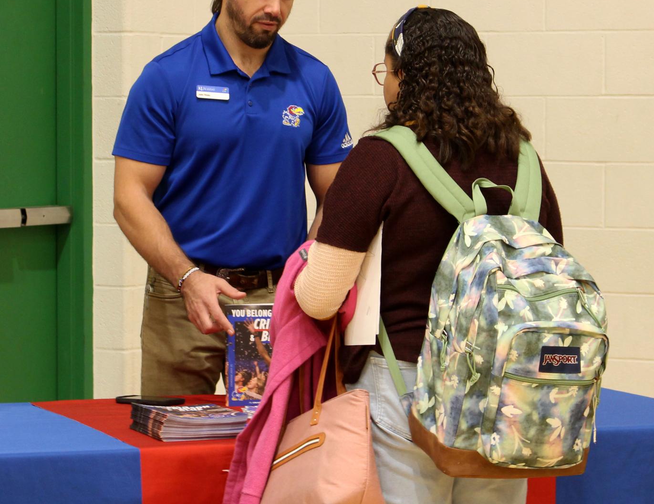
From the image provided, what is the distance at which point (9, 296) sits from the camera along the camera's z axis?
7.47 metres

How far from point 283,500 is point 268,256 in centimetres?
190

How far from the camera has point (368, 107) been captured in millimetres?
7751

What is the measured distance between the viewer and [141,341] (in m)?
6.01

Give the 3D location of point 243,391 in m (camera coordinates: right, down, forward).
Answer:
(-0.18, 0.29, 4.58)

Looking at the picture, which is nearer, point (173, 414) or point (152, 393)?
point (173, 414)

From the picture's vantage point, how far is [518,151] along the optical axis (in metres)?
3.75

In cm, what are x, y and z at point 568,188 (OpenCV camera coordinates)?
(83, -22, 743)

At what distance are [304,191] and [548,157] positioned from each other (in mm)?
2021

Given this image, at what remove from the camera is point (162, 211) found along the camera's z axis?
550 centimetres

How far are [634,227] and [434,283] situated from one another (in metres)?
3.87

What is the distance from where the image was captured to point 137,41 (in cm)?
747

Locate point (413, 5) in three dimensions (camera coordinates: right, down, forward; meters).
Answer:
(0.30, -0.86, 7.54)

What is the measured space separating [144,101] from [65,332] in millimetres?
2564

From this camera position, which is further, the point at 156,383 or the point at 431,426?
the point at 156,383

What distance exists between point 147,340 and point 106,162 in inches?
78.9

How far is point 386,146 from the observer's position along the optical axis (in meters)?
3.57

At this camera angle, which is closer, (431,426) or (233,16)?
(431,426)

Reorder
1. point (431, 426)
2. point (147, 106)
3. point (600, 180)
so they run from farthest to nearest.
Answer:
point (600, 180), point (147, 106), point (431, 426)

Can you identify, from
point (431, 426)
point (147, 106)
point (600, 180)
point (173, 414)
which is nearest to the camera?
point (431, 426)

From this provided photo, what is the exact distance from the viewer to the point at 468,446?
3378 mm

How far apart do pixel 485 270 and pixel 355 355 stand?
0.49 meters

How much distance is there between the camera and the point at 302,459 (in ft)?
11.9
